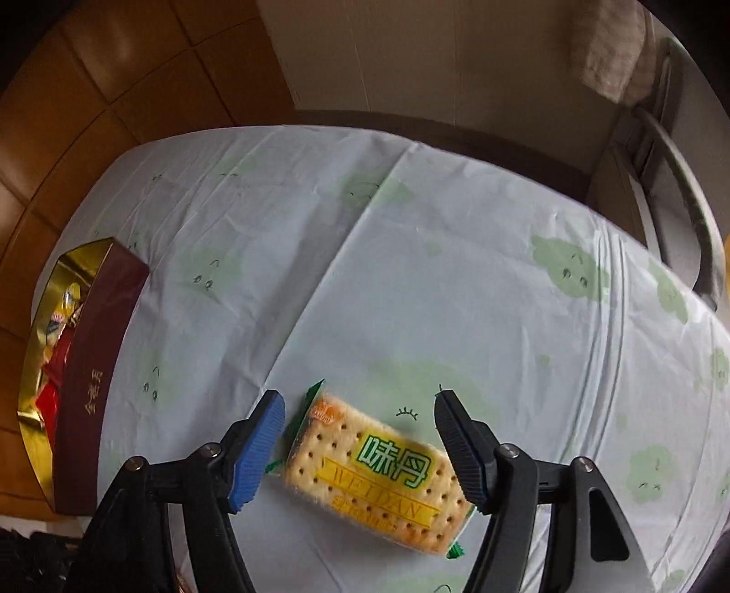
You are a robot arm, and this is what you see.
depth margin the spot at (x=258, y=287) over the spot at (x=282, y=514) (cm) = 5.7
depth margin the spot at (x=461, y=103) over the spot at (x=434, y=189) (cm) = 59.3
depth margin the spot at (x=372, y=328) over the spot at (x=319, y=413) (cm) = 3.1
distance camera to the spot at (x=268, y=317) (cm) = 16.9
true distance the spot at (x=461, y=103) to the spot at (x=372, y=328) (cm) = 110.1
